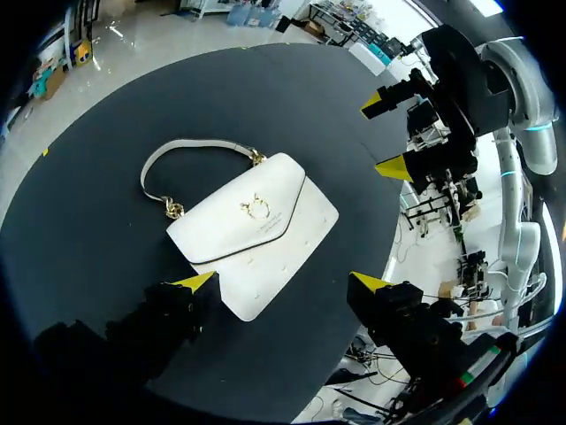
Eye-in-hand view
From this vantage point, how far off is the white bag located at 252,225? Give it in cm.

21.3

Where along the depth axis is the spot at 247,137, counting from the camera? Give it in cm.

31.0

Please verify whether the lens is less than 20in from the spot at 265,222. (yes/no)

Yes

